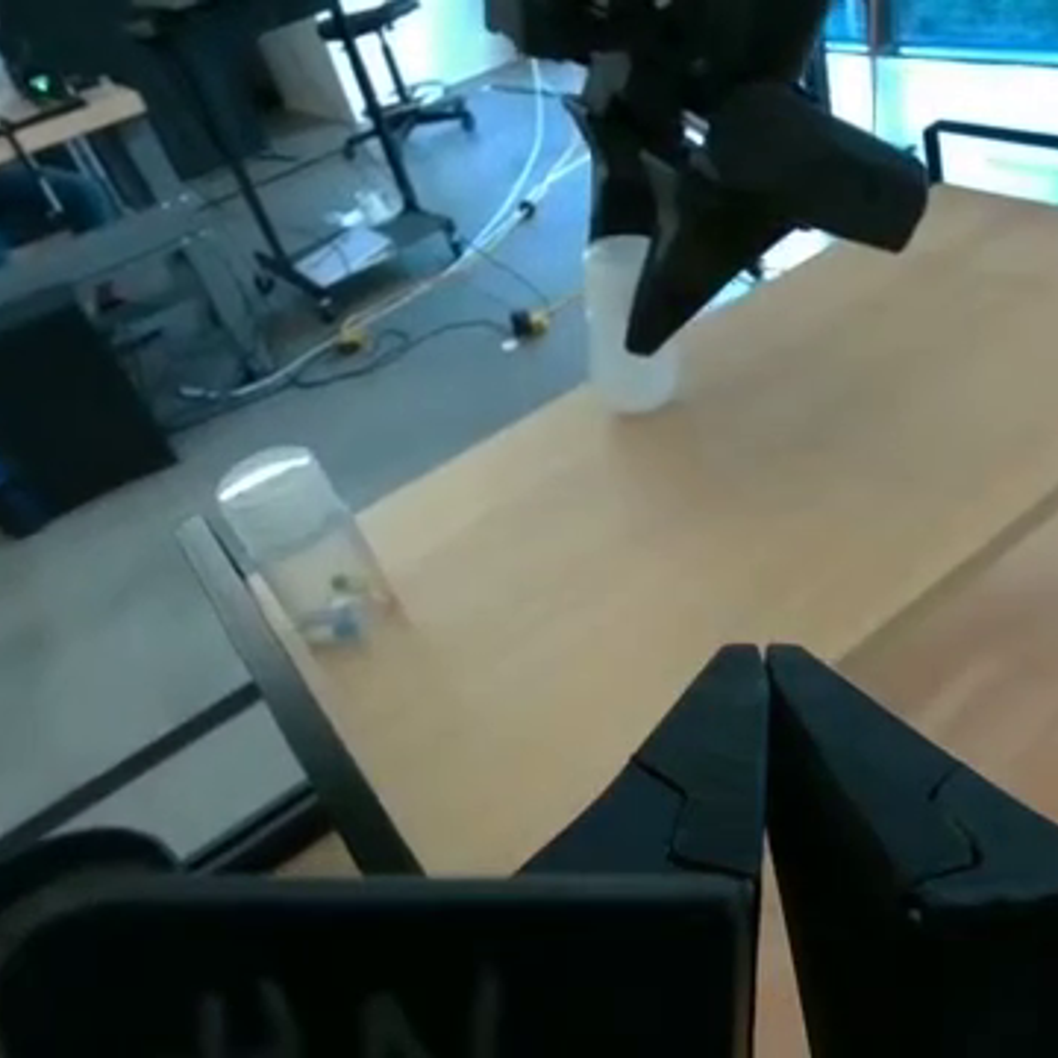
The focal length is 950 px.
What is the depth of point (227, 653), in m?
1.967
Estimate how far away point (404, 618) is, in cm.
32.4
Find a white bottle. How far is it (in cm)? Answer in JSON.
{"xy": [633, 380], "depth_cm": 38.7}
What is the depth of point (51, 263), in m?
2.640
